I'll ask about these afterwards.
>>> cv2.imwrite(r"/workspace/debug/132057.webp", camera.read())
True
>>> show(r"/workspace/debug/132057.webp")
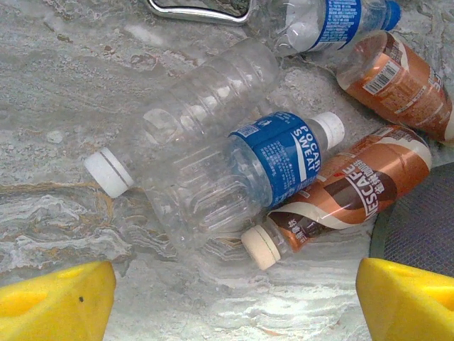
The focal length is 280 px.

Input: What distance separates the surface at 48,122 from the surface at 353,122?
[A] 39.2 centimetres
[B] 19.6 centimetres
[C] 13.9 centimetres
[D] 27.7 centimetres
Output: D
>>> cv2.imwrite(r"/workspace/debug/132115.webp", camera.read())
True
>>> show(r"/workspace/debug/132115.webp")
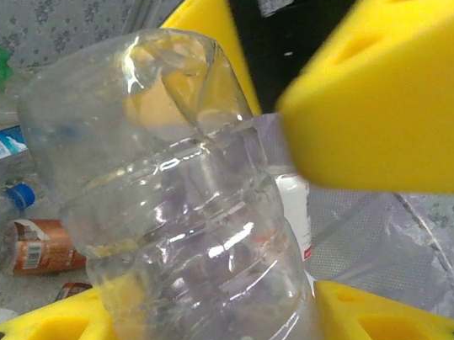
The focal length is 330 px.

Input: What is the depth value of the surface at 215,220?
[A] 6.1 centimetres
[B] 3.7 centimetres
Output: A
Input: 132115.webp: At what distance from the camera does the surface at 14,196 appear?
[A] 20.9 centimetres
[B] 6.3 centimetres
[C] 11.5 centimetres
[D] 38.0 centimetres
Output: D
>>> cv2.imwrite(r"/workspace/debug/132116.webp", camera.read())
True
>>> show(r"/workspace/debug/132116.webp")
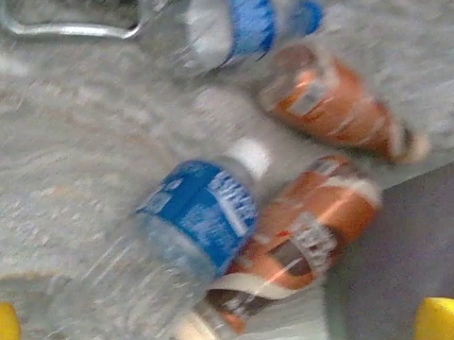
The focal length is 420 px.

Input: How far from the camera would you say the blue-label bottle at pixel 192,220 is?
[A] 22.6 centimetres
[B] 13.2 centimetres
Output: A
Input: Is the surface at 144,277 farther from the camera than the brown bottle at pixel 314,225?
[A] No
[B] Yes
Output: A
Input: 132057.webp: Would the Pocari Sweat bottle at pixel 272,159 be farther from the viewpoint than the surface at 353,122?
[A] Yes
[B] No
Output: B
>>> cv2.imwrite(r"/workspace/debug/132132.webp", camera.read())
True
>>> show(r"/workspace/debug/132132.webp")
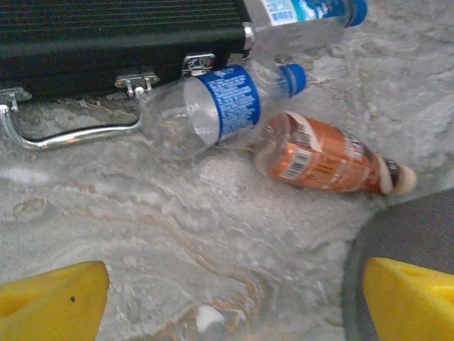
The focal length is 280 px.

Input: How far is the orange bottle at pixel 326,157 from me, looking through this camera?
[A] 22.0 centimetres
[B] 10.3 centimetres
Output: A
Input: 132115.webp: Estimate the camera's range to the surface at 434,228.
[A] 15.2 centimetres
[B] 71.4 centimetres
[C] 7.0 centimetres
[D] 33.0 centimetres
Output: D
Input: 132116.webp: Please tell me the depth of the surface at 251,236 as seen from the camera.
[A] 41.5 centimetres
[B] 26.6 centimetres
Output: B
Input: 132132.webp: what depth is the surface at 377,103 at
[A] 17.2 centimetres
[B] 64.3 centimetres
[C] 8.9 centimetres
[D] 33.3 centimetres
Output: D
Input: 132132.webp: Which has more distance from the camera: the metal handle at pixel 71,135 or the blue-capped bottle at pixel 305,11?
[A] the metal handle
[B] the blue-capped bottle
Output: B
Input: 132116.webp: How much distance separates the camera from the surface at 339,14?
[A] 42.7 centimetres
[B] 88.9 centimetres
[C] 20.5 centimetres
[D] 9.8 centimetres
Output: A
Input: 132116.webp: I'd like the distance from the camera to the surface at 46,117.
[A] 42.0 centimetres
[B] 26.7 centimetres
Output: B
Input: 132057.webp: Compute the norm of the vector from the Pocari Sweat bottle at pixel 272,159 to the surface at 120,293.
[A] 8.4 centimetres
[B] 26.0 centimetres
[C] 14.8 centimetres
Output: C
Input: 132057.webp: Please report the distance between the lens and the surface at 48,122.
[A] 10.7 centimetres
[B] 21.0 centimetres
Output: B
